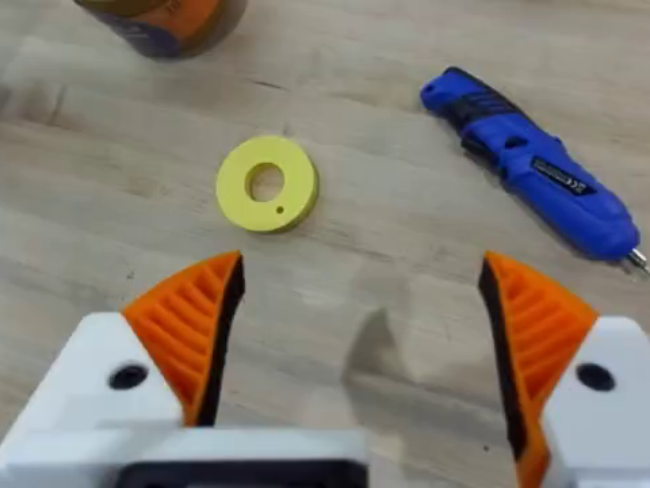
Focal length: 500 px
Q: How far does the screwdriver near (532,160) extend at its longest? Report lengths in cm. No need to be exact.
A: 23
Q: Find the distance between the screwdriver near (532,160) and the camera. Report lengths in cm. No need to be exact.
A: 38
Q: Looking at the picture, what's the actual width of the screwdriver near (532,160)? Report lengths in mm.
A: 52
